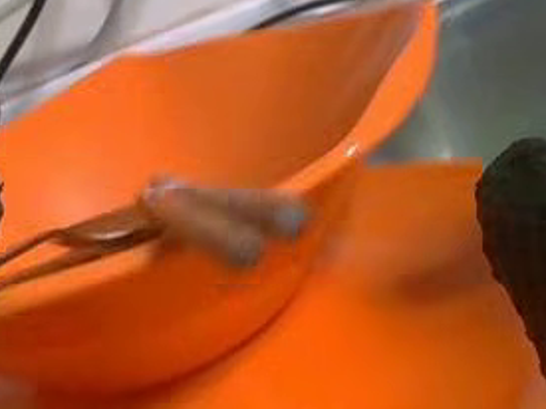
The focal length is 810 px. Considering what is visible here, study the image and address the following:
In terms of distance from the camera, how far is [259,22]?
1.859ft

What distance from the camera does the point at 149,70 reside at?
328 millimetres

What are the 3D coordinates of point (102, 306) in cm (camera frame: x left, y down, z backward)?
(3.4, 2.0, -15.9)

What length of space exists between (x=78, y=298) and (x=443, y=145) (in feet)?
1.287

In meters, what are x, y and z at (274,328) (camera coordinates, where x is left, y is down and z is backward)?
(0.000, 0.034, -0.227)

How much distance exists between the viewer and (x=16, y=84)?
539 mm

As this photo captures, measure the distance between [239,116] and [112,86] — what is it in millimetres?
62

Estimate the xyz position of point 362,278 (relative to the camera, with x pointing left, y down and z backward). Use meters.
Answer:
(-0.024, 0.020, -0.230)

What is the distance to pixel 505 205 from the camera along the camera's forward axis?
9.9cm

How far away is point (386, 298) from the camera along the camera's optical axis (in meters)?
0.220

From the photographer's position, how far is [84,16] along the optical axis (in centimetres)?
54.3

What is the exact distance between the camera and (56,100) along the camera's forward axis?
32.7 cm

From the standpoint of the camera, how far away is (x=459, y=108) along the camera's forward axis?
0.517 meters

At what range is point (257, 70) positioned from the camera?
0.304 meters
